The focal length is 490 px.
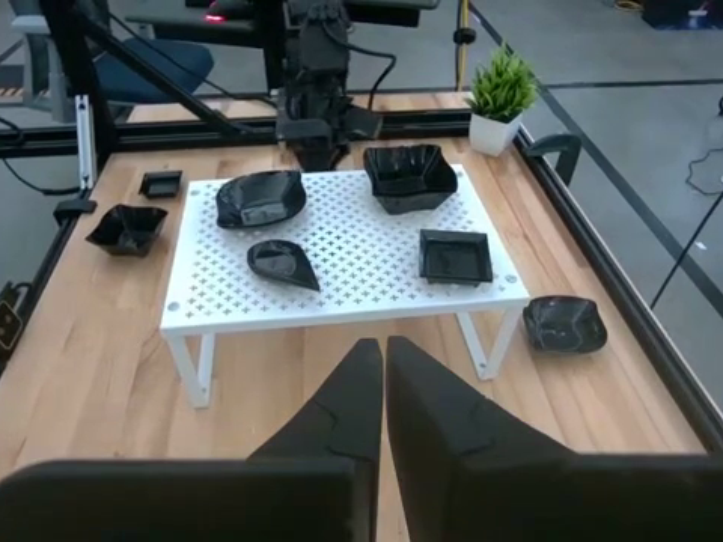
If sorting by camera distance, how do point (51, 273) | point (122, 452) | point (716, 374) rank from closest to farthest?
1. point (122, 452)
2. point (51, 273)
3. point (716, 374)

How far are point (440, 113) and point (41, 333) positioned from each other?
741mm

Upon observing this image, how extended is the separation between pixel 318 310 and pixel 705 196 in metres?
2.457

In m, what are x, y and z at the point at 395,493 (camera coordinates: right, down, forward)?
(0.030, 0.200, 0.437)

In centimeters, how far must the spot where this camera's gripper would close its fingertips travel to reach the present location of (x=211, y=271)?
36.1

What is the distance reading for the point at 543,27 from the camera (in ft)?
12.534

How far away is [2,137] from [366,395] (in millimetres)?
1021

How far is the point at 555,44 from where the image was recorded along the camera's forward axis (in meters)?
3.585

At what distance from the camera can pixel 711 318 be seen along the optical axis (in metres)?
1.724

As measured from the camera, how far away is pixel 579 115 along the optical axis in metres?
2.788

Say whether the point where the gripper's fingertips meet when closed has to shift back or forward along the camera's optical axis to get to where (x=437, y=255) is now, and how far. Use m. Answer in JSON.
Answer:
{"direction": "forward", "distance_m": 0.336}

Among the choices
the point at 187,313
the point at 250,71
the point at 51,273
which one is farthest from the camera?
the point at 250,71

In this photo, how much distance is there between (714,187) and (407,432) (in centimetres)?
277.7

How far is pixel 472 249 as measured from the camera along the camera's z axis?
1.483 ft

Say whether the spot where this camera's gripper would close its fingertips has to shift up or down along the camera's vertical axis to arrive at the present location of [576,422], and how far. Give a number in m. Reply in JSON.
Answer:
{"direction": "down", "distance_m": 0.133}

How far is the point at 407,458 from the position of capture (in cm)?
8.5

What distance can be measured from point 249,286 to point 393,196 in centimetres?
16.5

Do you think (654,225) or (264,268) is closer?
(264,268)

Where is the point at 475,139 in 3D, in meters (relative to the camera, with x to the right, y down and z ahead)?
(0.194, -0.226, 0.845)

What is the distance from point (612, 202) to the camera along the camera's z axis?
2201mm

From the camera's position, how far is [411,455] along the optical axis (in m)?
0.081

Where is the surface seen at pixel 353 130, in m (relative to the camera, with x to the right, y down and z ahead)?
(-0.012, -0.185, 0.641)

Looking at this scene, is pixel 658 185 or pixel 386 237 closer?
pixel 386 237

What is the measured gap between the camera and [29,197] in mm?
1990

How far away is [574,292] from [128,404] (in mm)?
537

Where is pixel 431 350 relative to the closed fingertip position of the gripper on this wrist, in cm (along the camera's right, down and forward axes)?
(7.3, 7.1, 44.5)

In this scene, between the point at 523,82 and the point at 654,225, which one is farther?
the point at 654,225
